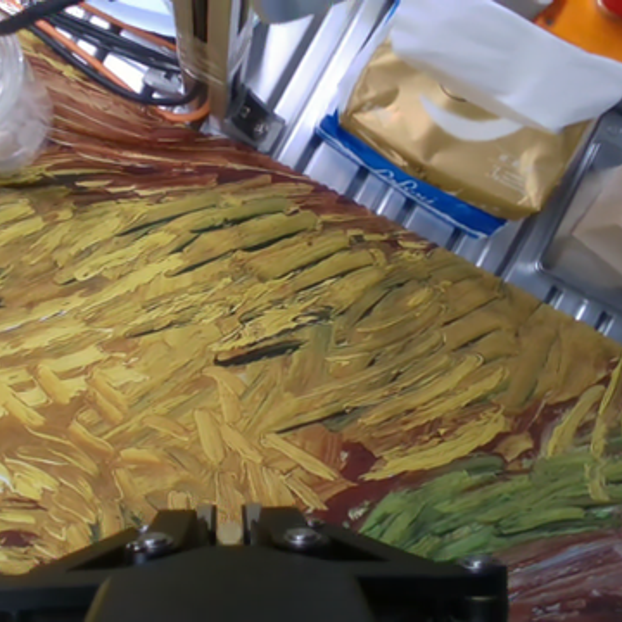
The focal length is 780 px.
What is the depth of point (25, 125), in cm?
47.3
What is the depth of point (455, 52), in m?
0.440
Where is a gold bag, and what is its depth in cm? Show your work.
Pixel: (491, 161)
Edges: (353, 93), (561, 177)
Apparent size = √((561 - 353)² + (177 - 93)²) = 224 px
Actual size ≈ 13.4 cm
Distance = focal length × actual size / apparent size = 780 × 13.4 / 224 = 46.7 cm
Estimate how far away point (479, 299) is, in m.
0.548
